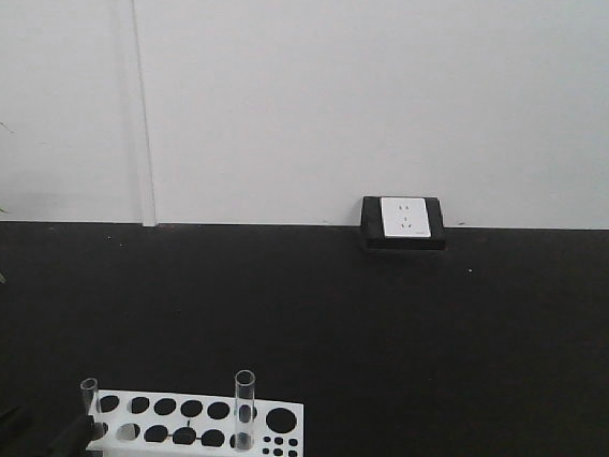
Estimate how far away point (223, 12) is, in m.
0.915
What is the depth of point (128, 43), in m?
0.936
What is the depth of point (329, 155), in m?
1.020
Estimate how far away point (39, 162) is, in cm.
105.8
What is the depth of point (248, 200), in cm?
107.2
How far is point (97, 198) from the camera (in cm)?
107.5
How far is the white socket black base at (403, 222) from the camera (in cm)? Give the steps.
Physical span ≈ 10.4 cm
Opposite edges: (403, 196), (403, 249)
Span in pixels = 249 - 196 = 53 px
Focal length ≈ 530 px
Depth = focal length * physical span / span in pixels = 530 * 10.4 / 53 = 104.0 cm
